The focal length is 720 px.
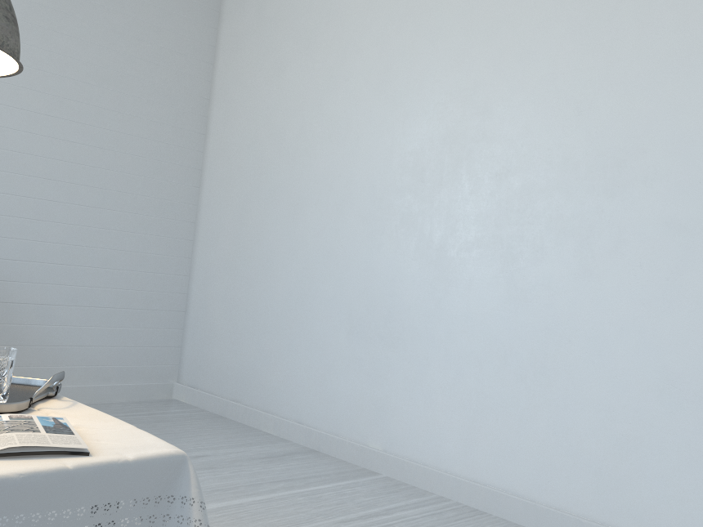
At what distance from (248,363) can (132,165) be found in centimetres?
178

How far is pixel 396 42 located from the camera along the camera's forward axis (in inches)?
181

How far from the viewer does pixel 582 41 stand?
3689 millimetres

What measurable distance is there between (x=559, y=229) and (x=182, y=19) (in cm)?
368

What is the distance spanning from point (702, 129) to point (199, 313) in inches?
156

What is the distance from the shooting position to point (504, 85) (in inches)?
157

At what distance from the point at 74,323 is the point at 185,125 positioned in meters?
1.80

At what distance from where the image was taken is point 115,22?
5428mm

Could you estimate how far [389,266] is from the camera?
14.7 ft

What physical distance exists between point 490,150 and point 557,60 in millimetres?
582

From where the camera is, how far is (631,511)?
330cm

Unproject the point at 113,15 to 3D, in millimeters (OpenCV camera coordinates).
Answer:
(-1773, -1849, 5408)

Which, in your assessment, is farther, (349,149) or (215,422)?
(215,422)

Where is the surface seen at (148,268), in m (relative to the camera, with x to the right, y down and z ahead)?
(-1.61, 0.04, 5.75)

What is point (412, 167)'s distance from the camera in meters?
4.41

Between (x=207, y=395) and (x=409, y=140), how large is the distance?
2.61m

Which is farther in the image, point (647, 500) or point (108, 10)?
point (108, 10)

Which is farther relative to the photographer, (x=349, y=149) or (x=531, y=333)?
(x=349, y=149)

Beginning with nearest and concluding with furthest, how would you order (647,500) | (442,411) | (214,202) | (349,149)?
1. (647,500)
2. (442,411)
3. (349,149)
4. (214,202)

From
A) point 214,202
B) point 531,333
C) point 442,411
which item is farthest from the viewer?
point 214,202

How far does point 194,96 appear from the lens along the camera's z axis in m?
5.94

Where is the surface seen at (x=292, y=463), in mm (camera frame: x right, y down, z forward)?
(-356, 1202, 4350)

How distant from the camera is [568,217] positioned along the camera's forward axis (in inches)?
144
